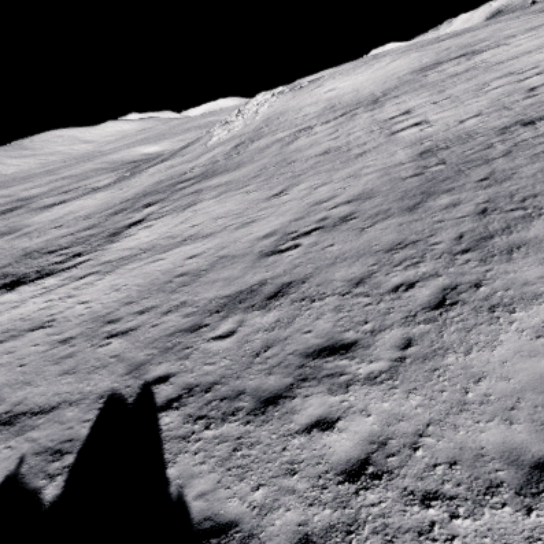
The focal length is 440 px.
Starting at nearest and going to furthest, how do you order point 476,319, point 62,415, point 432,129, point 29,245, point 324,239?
point 476,319 → point 62,415 → point 324,239 → point 432,129 → point 29,245

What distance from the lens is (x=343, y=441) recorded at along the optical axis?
693cm

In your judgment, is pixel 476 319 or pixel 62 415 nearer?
pixel 476 319

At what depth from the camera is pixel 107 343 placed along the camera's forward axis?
12.3m

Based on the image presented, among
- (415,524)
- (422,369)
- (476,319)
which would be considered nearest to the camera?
(415,524)

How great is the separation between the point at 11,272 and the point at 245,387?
20.5 m

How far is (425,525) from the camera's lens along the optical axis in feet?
18.1

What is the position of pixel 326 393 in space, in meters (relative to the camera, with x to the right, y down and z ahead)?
(0.93, 2.13, 7.94)

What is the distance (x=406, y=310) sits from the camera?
9.39m

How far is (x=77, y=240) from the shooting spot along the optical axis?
26.1 metres

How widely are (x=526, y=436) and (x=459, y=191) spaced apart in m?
8.97

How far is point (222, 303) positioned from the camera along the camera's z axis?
40.4 ft

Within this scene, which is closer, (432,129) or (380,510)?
(380,510)

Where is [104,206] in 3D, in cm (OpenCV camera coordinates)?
(-1345, -530, 3381)

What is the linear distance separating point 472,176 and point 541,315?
7.39 meters

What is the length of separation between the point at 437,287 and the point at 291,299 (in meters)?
3.40

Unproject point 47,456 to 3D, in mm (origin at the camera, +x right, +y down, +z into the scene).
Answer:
(-4462, 3654, 8401)

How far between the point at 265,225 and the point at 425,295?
8.50m

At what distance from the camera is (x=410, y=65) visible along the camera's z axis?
3555 centimetres

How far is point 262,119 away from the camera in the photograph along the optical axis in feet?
130

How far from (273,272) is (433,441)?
7318 mm

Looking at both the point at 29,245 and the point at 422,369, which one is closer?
the point at 422,369

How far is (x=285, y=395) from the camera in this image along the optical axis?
26.9 feet
